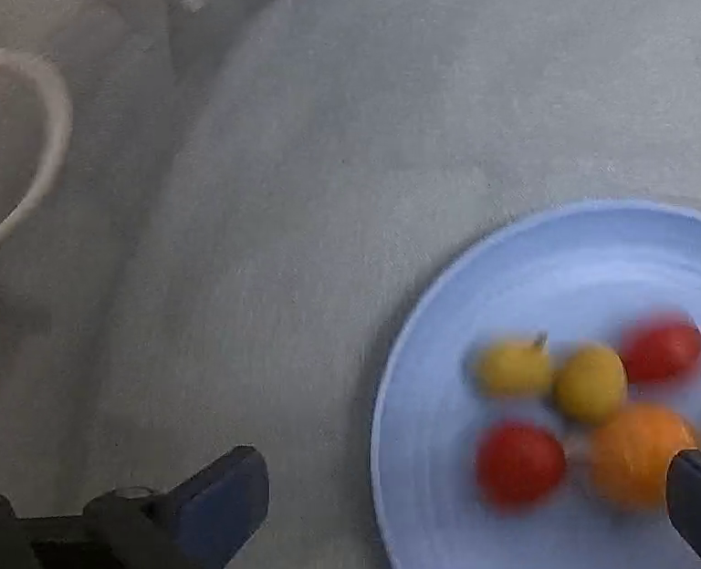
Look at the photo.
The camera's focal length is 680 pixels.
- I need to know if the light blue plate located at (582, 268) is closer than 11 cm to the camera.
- no
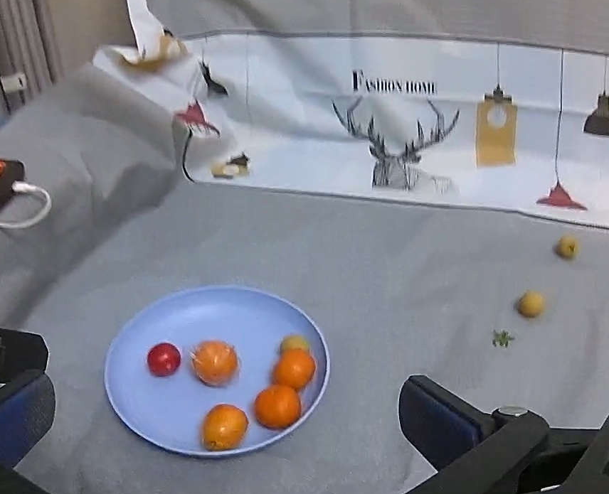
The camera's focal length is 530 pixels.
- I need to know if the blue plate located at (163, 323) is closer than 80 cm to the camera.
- yes
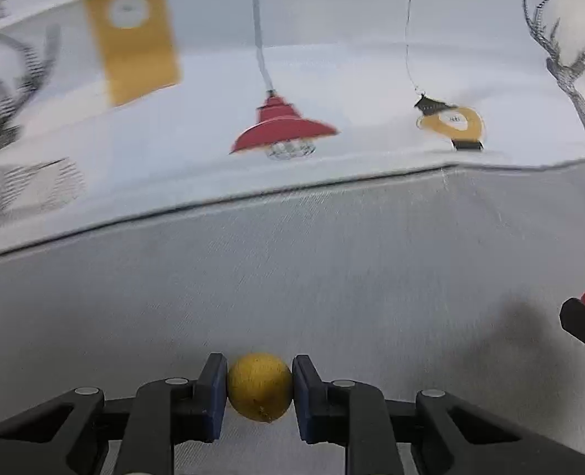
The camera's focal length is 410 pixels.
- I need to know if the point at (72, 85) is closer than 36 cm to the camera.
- yes
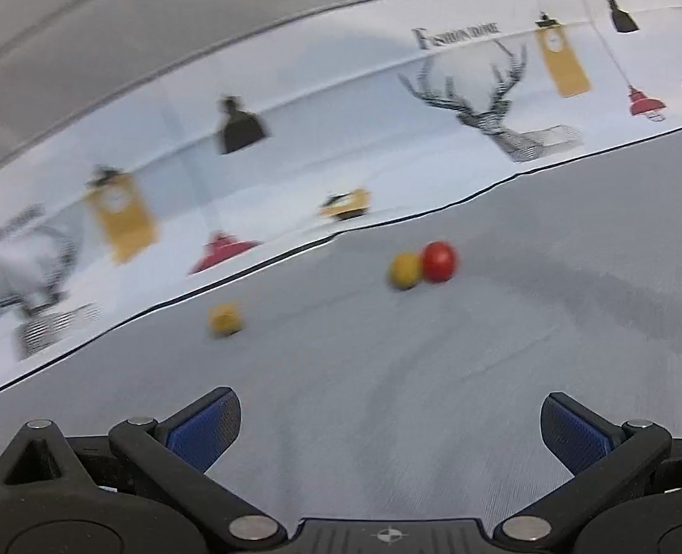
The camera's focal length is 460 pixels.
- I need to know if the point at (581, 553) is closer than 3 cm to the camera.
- no
